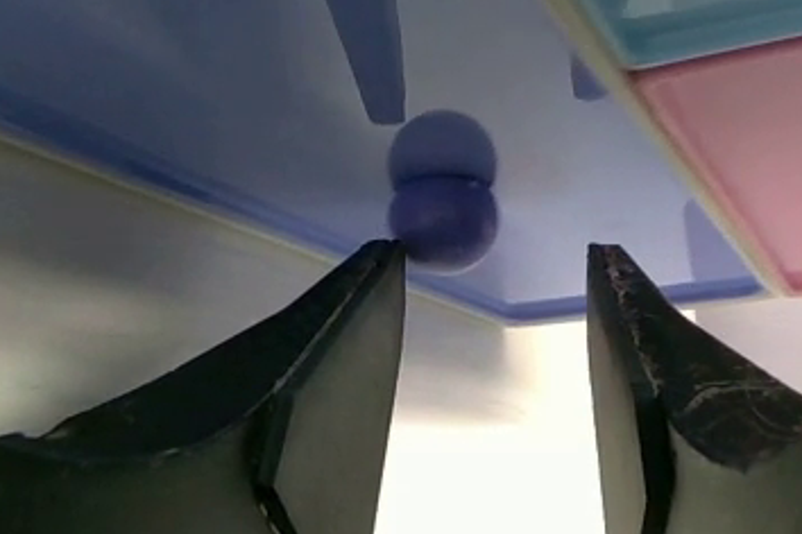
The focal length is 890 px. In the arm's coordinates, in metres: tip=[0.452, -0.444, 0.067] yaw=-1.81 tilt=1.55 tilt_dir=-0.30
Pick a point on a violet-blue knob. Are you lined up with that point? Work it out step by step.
Violet-blue knob: pixel (440, 191)
Going straight down, the gripper lands at: (492, 262)
Error right in the image ~ -0.013 m
Error up in the image ~ 0.007 m
Image right, in the arm's axes = (cos(yaw), sin(yaw)) = (cos(-1.81), sin(-1.81)) = (-0.237, -0.972)
Image up, in the arm's axes = (-sin(yaw), cos(yaw)) = (0.972, -0.237)
Move = error right * image right + error up * image up = -0.013 * (-0.237, -0.972) + 0.007 * (0.972, -0.237) = (0.010, 0.011) m
Goal = tip + move = (0.452, -0.444) + (0.010, 0.011) = (0.462, -0.433) m
Length of the move = sqrt(0.010**2 + 0.011**2) = 0.015 m
Lined up (within 0.02 m)? 0.015 < 0.02, so yes
